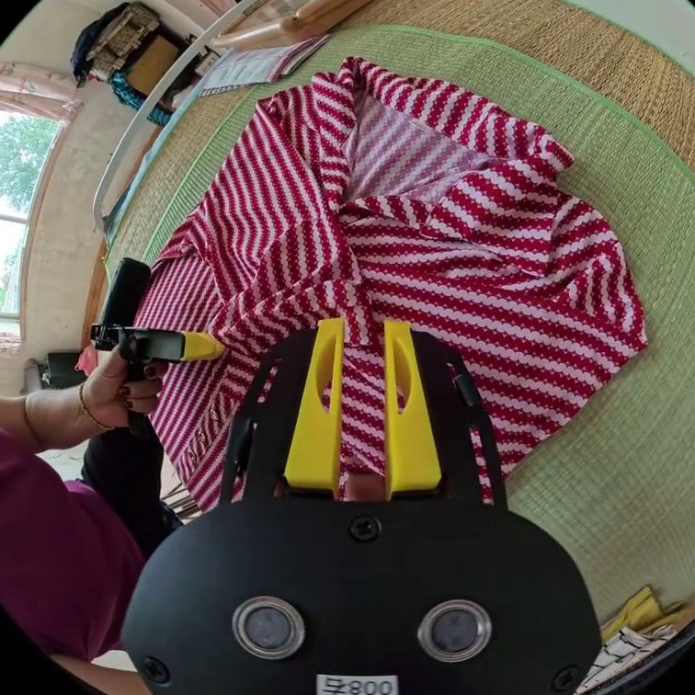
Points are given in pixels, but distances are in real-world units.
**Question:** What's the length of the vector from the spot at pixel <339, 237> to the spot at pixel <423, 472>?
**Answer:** 7.8 inches

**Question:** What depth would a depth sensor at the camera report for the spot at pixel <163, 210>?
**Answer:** 15.9 inches

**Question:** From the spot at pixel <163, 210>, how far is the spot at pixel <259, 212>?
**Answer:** 13.1 inches

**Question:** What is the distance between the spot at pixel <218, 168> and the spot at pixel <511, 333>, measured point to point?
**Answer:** 18.1 inches

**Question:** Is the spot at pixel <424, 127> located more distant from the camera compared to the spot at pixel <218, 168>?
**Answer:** no

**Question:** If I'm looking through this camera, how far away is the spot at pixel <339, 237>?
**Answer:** 8.2 inches

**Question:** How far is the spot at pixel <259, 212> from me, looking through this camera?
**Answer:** 10.5 inches

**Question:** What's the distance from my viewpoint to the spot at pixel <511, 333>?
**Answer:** 6.5 inches

